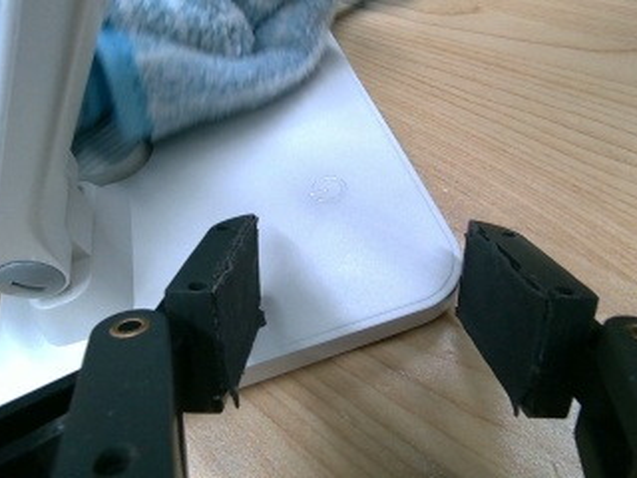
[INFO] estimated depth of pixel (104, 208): 12.8 centimetres
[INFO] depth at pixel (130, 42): 13.6 centimetres
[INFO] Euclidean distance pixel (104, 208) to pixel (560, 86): 15.9 centimetres
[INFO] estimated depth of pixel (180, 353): 6.8 centimetres
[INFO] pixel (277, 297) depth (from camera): 10.7 centimetres
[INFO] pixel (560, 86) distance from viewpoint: 15.4 centimetres
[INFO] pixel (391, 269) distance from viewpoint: 11.1 centimetres
